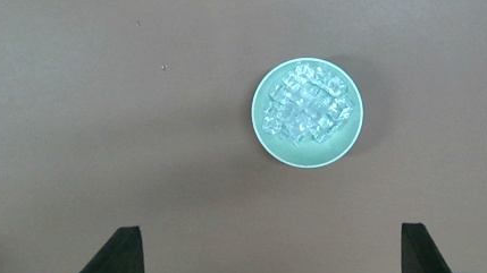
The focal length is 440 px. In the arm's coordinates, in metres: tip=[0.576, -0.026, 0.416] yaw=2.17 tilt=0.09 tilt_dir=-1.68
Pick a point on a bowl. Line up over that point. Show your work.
Bowl: at (271, 142)
Going straight down, the gripper lands at: (312, 103)
Error right in the image ≈ -0.051 m
Error up in the image ≈ -0.048 m
Image right, in the arm's axes = (cos(yaw), sin(yaw)) = (cos(2.17), sin(2.17)) = (-0.564, 0.826)
Image up, in the arm's axes = (-sin(yaw), cos(yaw)) = (-0.826, -0.564)
Move = error right · image right + error up · image up = -0.051 · (-0.564, 0.826) + (-0.048) · (-0.826, -0.564) = (0.068, -0.015) m
Goal = tip + move = (0.576, -0.026) + (0.068, -0.015) = (0.644, -0.041) m
Distance to move = √(0.068² + (-0.015)²) = 0.070 m
Lined up to begin with (within 0.02 m)? 0.070 ≥ 0.02, so no
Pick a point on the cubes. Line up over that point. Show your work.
Cubes: at (307, 105)
Going straight down, the gripper lands at: (312, 103)
Error right in the image ≈ -0.006 m
Error up in the image ≈ -0.004 m
Image right, in the arm's axes = (cos(yaw), sin(yaw)) = (cos(2.17), sin(2.17)) = (-0.564, 0.826)
Image up, in the arm's axes = (-sin(yaw), cos(yaw)) = (-0.826, -0.564)
Move = error right · image right + error up · image up = -0.006 · (-0.564, 0.826) + (-0.004) · (-0.826, -0.564) = (0.007, -0.003) m
Goal = tip + move = (0.576, -0.026) + (0.007, -0.003) = (0.583, -0.029) m
Distance to move = √(0.007² + (-0.003)²) = 0.008 m
Lined up to begin with (within 0.02 m)? 0.008 < 0.02, so yes
